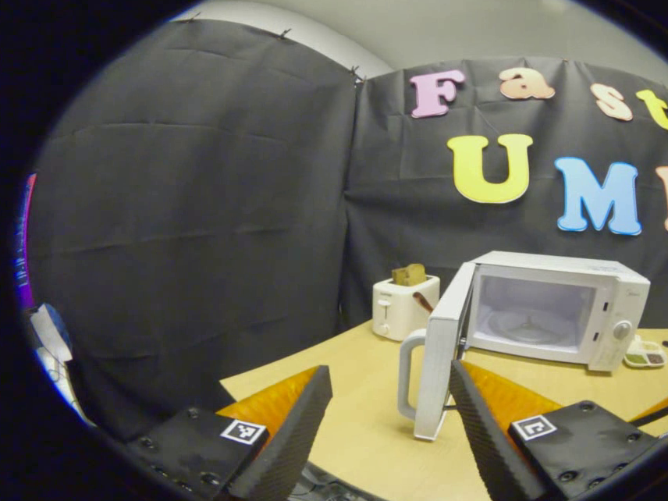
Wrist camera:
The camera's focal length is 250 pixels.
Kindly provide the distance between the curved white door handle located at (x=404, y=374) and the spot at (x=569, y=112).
~47.3 inches
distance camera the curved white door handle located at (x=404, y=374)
~11.0 inches
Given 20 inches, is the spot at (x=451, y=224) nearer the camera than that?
no
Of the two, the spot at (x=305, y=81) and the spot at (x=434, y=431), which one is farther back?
the spot at (x=305, y=81)
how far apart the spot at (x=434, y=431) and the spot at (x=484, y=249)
~30.8 inches
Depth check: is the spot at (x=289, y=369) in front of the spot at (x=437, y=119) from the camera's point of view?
yes
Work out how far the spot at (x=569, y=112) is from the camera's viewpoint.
~19.8 inches
